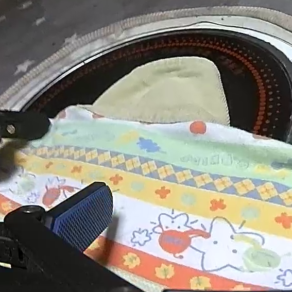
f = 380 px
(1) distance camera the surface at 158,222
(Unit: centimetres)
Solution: The surface at 158,222 appears at a camera distance of 17 cm.
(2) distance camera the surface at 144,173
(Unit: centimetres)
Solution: The surface at 144,173 appears at a camera distance of 19 cm.
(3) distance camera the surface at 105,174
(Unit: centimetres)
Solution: The surface at 105,174 appears at a camera distance of 20 cm.
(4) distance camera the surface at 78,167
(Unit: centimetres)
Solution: The surface at 78,167 appears at a camera distance of 21 cm.
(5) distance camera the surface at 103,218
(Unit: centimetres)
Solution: The surface at 103,218 appears at a camera distance of 13 cm.
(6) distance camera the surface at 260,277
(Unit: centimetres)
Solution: The surface at 260,277 appears at a camera distance of 13 cm.
